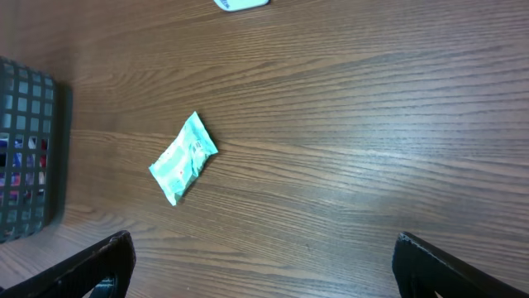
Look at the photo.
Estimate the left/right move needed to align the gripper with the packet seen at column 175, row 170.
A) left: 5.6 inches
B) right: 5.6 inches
A
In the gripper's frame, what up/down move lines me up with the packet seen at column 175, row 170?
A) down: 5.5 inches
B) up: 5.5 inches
A
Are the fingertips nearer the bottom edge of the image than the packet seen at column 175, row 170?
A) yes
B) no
A
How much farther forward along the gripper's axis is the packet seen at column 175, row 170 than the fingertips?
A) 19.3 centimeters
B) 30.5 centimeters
B
